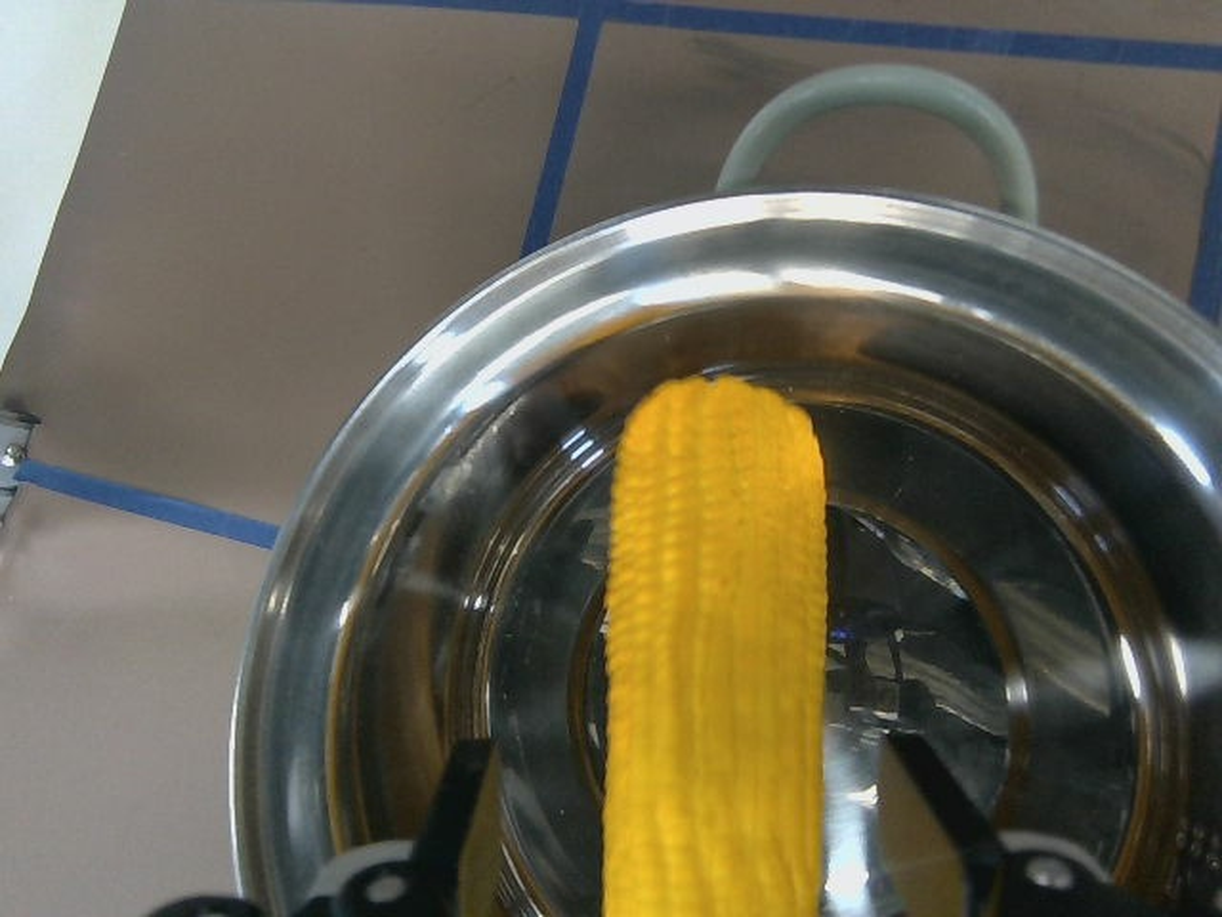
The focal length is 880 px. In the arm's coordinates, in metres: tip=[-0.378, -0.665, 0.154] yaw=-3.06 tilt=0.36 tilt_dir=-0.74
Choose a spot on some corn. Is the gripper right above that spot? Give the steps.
Corn: pixel (718, 495)
Where the gripper would land: (715, 745)
Gap right in the image ~ 0.001 m
Gap up in the image ~ 0.057 m
Image right, in the arm's axes = (cos(yaw), sin(yaw)) = (cos(-3.06), sin(-3.06)) = (-0.997, -0.082)
Image up, in the arm's axes = (-sin(yaw), cos(yaw)) = (0.082, -0.997)
Move = gap right * image right + gap up * image up = 0.001 * (-0.997, -0.082) + 0.057 * (0.082, -0.997) = (0.004, -0.057) m
New position = tip + move = (-0.378, -0.665) + (0.004, -0.057) = (-0.374, -0.722) m
Distance to move = sqrt(0.004**2 + (-0.057)**2) = 0.057 m
Lined up (within 0.02 m)? 0.057 >= 0.02, so no
